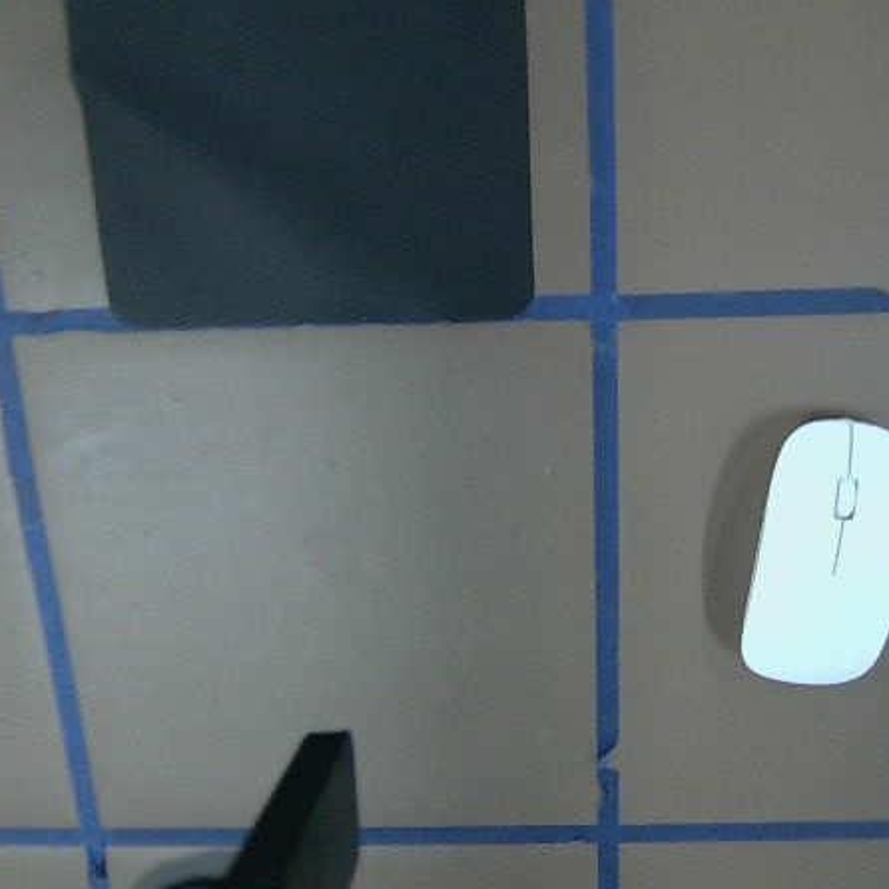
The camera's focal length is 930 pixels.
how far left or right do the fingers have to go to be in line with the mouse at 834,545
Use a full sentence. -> Seen from the wrist camera, the mouse at 834,545 is offset from the fingertips by 9.1 cm right.
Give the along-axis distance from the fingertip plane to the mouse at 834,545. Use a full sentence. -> Along the gripper's pointing direction, the mouse at 834,545 lies ahead of the fingertips by 19.2 cm.
